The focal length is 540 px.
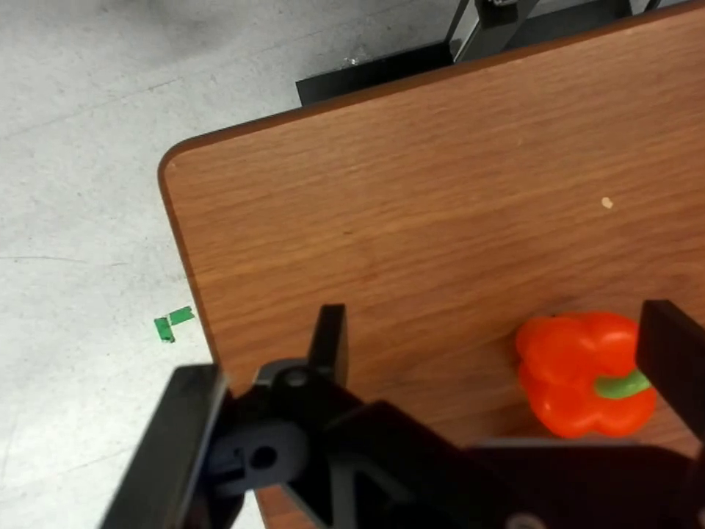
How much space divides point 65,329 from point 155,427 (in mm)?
1001

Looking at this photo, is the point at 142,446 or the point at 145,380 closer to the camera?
the point at 142,446

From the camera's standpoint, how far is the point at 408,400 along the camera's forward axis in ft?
0.81

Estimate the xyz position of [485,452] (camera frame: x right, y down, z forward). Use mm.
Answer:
(24, 33, 94)

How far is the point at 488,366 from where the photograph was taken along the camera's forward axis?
24.3cm

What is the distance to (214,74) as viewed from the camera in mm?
946

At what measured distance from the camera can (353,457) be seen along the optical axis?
88 mm

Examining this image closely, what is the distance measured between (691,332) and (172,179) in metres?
0.20

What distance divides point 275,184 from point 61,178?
0.87m

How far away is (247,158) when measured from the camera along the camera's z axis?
239 millimetres

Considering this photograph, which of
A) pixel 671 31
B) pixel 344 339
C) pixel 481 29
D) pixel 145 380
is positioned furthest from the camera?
pixel 145 380

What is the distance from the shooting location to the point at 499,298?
0.24m

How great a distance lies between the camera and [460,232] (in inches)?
9.37

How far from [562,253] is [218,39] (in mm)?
860

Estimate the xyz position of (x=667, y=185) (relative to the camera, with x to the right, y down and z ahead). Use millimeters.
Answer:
(142, -36, 232)

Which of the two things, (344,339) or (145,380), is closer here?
(344,339)

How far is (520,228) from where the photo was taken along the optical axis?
23.7 cm
